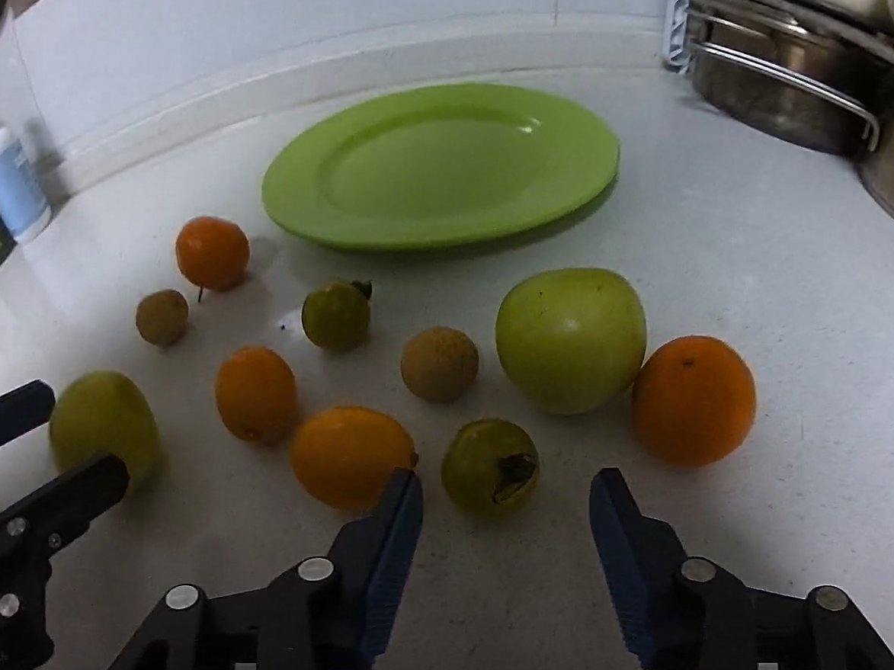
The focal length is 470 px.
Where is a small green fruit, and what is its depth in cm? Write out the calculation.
Location: (491, 466)
Opposite edges: (468, 513), (514, 424)
Apparent size = √((514 − 468)² + (513 − 424)²) = 100 px
Real size ≈ 2.9 cm
Distance = focal length × real size ÷ apparent size = 470 × 2.9 ÷ 100 = 13.6 cm
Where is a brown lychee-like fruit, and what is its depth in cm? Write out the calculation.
Location: (440, 363)
Opposite edges: (401, 356), (477, 373)
Apparent size = √((477 − 401)² + (373 − 356)²) = 78 px
Real size ≈ 2.7 cm
Distance = focal length × real size ÷ apparent size = 470 × 2.7 ÷ 78 = 16.3 cm
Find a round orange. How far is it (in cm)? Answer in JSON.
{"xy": [693, 402], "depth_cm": 12.9}
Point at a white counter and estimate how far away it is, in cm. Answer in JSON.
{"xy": [765, 552], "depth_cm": 12.7}
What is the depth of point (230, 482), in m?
0.15
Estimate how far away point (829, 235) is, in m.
0.24
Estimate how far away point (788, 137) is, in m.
0.33
